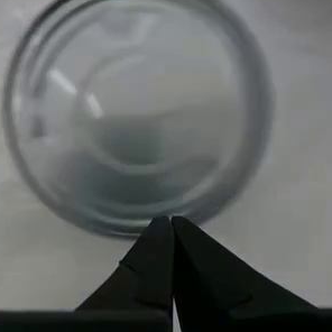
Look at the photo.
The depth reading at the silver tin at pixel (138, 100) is fifteen centimetres.
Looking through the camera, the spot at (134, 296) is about six centimetres away.
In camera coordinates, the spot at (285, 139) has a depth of sixteen centimetres.
